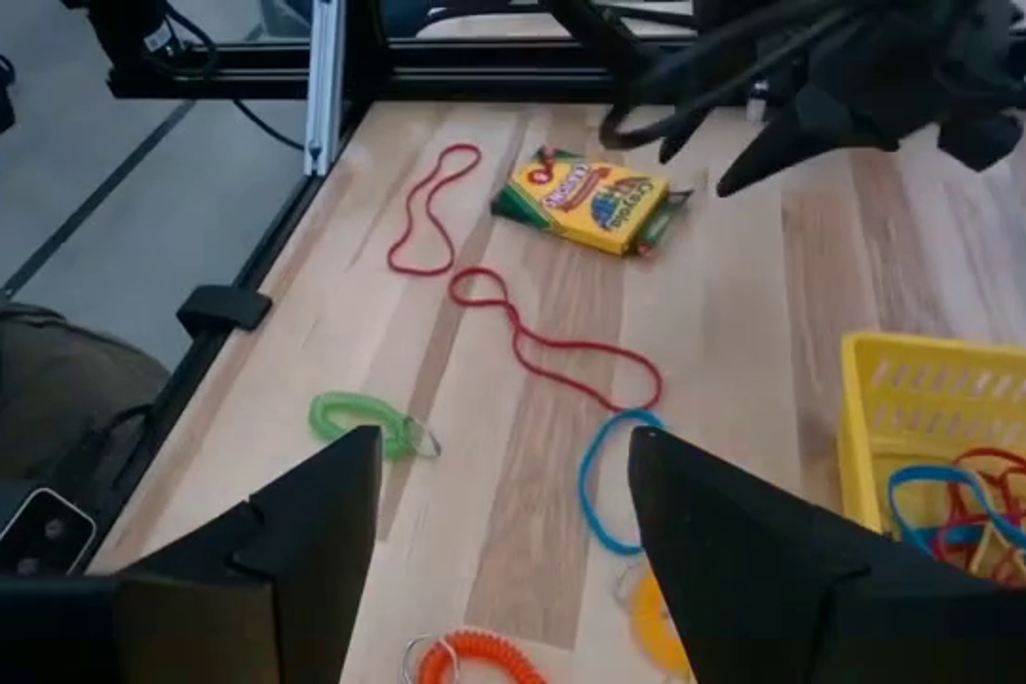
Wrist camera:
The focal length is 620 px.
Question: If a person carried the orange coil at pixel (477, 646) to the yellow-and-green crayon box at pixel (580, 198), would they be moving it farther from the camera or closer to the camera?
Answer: Farther.

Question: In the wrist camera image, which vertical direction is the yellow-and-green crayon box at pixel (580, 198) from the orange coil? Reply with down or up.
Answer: Up.

